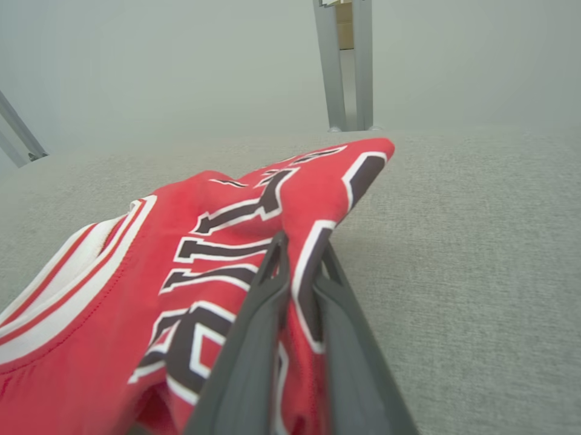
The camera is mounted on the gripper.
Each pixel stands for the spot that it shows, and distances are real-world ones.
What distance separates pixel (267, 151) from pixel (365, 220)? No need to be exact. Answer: 19 centimetres
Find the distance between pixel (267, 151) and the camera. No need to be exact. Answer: 38 centimetres
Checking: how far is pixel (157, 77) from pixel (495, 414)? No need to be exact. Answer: 79 centimetres
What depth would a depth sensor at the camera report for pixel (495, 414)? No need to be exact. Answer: 13 centimetres
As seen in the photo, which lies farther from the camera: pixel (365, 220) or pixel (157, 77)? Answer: Pixel (157, 77)
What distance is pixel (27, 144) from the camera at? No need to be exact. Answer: 90 centimetres
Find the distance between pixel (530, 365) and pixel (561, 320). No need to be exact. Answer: 3 centimetres
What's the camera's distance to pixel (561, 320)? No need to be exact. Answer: 15 centimetres
